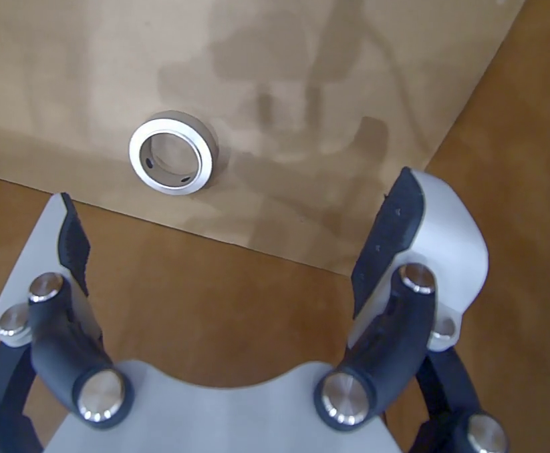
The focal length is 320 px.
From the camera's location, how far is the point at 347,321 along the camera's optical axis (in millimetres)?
213

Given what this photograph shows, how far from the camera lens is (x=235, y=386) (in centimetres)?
16.1

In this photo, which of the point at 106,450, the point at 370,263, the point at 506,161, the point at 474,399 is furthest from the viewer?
the point at 506,161

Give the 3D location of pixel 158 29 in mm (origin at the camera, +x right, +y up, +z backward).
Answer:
(-59, 99, -142)

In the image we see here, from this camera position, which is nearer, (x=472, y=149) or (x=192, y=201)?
(x=472, y=149)

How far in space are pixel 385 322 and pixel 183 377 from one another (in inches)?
4.53

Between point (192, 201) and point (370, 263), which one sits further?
point (192, 201)

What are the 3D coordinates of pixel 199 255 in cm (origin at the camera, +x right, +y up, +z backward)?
(-5.4, -2.0, -21.5)

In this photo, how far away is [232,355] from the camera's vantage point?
17.3cm

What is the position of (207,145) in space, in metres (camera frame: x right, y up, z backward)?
(-0.039, 0.044, -0.170)

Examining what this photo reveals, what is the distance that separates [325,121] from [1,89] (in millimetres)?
196

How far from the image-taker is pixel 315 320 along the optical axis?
206 millimetres

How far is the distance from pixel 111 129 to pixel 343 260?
0.575ft

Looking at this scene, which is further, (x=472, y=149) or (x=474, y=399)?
(x=472, y=149)

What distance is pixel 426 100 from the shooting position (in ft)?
0.533

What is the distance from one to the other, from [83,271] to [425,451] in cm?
10.2

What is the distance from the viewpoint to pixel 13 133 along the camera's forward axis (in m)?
0.182

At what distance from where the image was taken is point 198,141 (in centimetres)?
16.8

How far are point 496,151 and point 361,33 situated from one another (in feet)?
0.258

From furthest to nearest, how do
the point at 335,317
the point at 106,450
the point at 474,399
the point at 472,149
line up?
the point at 335,317 → the point at 472,149 → the point at 474,399 → the point at 106,450

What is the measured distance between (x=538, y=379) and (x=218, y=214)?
16.9 cm

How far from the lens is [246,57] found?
151 millimetres

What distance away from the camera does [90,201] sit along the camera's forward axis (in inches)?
8.37
